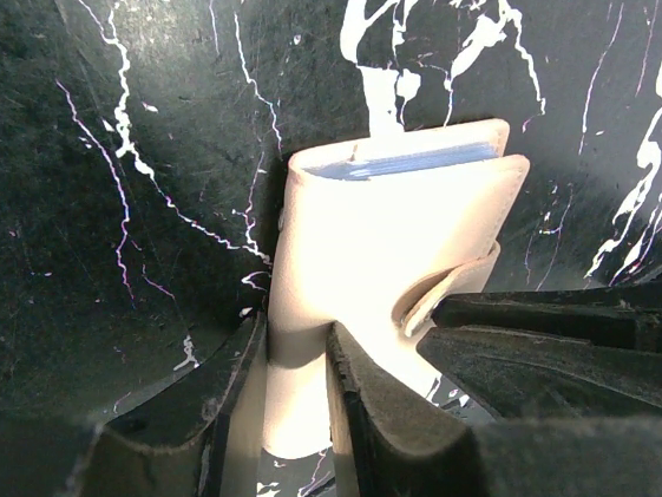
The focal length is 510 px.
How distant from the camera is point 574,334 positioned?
0.463 ft

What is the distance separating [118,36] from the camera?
0.280ft

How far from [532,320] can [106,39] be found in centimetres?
12.5

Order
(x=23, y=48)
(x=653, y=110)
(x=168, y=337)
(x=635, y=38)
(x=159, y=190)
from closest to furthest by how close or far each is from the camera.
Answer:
(x=23, y=48)
(x=159, y=190)
(x=168, y=337)
(x=635, y=38)
(x=653, y=110)

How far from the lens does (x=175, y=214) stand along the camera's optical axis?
11.1 centimetres

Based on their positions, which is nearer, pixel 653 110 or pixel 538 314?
pixel 538 314

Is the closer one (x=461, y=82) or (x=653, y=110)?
(x=461, y=82)

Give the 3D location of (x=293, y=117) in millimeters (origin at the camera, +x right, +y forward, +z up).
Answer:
(-9, 115, 29)

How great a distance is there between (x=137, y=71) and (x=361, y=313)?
0.089 meters

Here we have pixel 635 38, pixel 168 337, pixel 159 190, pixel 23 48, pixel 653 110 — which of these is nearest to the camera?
pixel 23 48

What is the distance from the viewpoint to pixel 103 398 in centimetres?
12.9

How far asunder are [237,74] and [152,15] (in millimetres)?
20

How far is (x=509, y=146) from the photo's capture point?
170 mm

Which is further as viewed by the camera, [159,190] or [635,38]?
[635,38]

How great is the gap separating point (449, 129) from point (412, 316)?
56 mm

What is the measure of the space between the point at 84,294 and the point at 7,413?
0.121 feet

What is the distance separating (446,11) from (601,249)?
0.192 m

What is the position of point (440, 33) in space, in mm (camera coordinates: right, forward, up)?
(26, 127, 52)

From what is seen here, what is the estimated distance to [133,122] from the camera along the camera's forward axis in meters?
0.095

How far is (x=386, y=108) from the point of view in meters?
0.130

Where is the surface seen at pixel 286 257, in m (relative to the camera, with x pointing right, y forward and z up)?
(-0.011, 0.128, -0.002)

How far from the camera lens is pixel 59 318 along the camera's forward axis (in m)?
0.109

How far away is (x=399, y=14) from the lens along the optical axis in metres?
0.116
